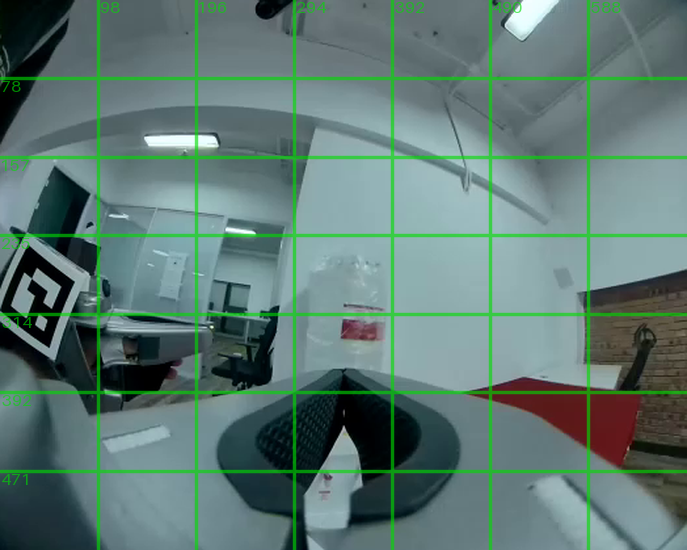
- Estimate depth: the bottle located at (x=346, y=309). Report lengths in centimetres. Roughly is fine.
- around 52 cm
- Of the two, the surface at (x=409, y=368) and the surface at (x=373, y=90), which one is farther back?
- the surface at (x=373, y=90)
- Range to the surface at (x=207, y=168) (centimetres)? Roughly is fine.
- around 230 cm
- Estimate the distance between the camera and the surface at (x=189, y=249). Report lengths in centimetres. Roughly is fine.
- around 234 cm
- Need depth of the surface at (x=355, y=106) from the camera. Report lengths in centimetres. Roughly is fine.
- around 91 cm
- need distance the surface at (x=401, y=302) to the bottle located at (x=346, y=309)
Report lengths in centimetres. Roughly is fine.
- around 40 cm
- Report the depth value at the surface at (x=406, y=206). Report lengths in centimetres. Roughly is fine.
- around 93 cm
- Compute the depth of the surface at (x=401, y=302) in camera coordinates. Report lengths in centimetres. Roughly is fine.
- around 84 cm
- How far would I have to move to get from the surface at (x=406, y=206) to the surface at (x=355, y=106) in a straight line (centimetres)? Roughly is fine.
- around 67 cm
